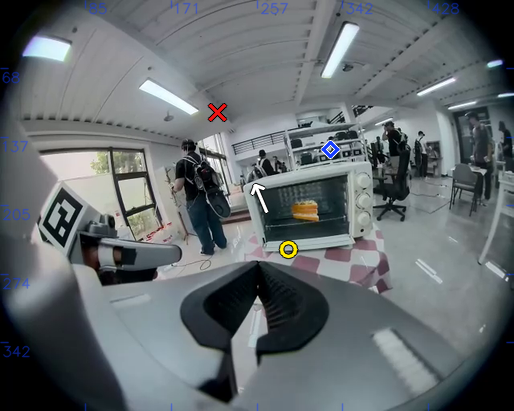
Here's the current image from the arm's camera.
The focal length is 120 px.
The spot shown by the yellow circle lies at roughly 40.3 centimeters from the camera.
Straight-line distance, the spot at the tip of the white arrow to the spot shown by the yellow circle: 25.6 centimeters.
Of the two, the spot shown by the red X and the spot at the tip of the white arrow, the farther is the spot shown by the red X.
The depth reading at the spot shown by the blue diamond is 268.4 centimeters.
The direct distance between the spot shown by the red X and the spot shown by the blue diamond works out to 292.6 centimeters.
